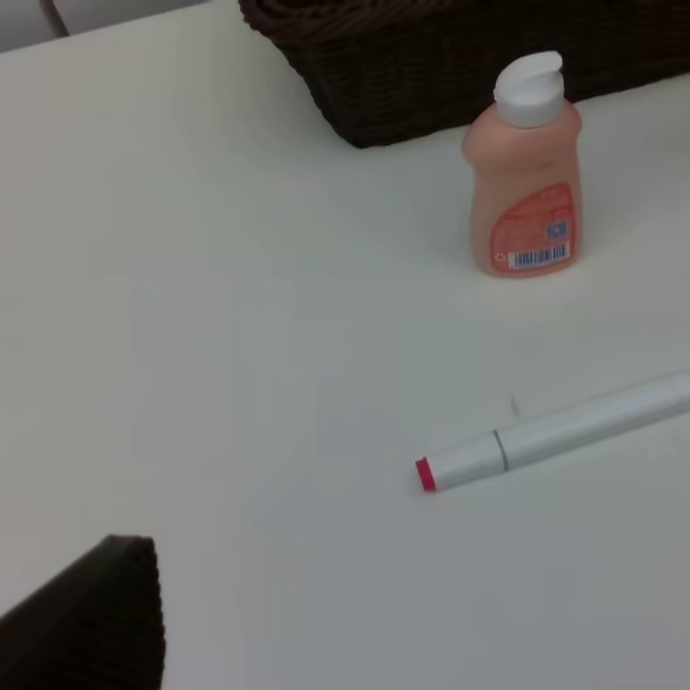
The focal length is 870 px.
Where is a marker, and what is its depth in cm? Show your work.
Pixel: (587, 423)
Endpoints: (582, 404), (594, 441)
Size in pixels = sqrt((594 - 582)^2 + (441 - 404)^2) = 39 px
Actual size ≈ 1.7 cm
Depth = focal length * actual size / size in pixels = 870 * 1.7 / 39 = 37.9 cm
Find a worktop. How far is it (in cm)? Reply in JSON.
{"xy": [161, 358], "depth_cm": 43.9}
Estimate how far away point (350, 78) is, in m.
0.457
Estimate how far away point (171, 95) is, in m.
0.555
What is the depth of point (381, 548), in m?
0.370
